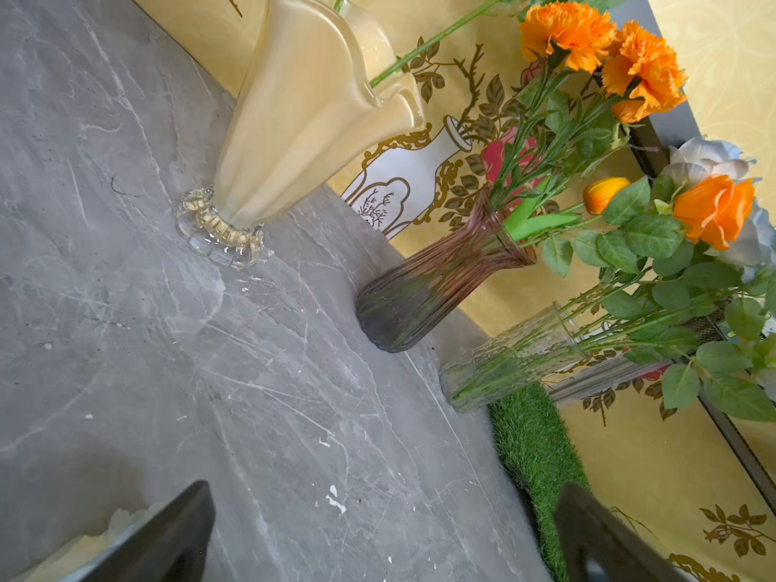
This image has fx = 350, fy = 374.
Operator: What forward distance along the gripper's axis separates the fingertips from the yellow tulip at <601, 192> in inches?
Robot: 12.6 in
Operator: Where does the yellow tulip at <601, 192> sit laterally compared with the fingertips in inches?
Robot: right by 9.3 in
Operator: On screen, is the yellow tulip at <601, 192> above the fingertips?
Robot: yes
